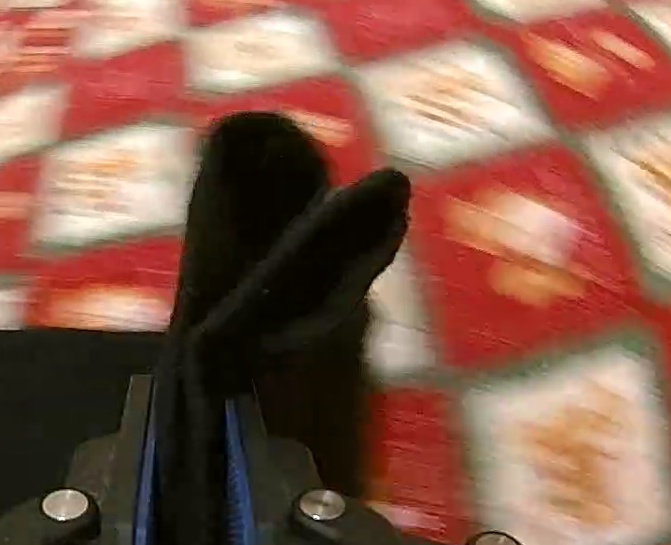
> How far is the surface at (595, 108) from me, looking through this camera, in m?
It's 0.285 metres away.
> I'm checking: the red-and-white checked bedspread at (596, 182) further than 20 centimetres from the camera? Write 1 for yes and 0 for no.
1
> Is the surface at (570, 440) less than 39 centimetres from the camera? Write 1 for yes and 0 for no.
1
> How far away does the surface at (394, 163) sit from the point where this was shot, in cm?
It's roughly 28.8 centimetres from the lens.
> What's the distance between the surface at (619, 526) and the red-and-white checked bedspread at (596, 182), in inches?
6.2 inches
